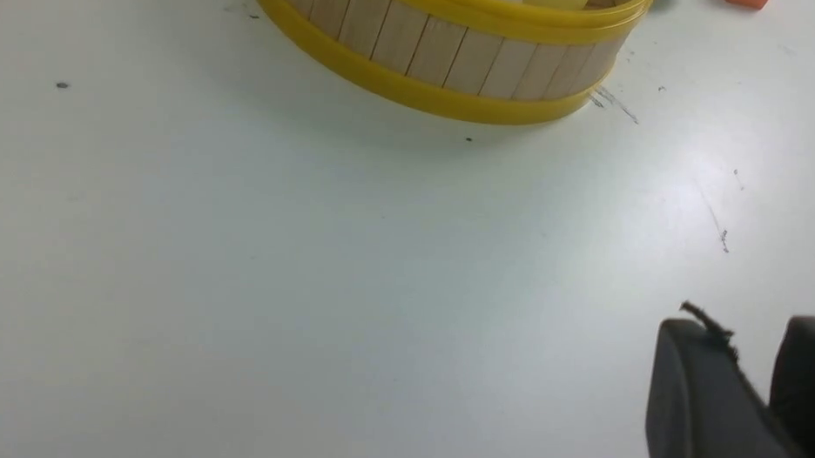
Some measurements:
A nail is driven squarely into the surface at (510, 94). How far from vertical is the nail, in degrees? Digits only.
90

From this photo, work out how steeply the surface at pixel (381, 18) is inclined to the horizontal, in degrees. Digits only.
87

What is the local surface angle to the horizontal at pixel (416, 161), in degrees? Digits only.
0

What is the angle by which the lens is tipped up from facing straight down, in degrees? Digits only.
45

